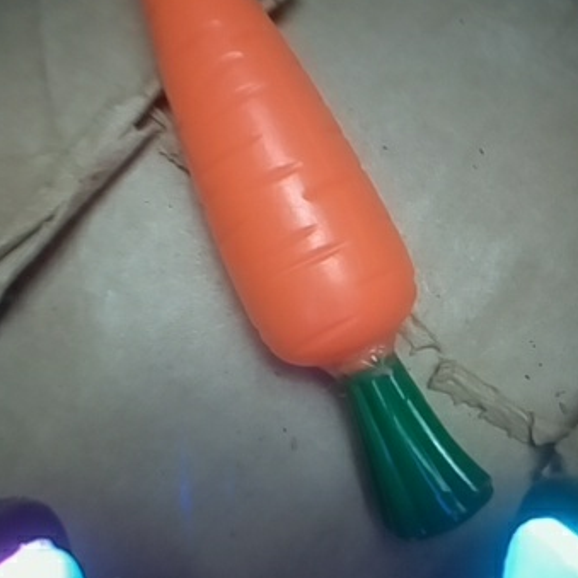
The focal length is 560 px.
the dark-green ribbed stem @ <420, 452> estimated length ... 30 mm.
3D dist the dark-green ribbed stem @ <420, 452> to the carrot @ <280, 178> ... 50 mm.
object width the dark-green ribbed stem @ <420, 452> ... 16 mm.
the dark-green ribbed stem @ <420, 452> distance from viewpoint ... 92 mm.
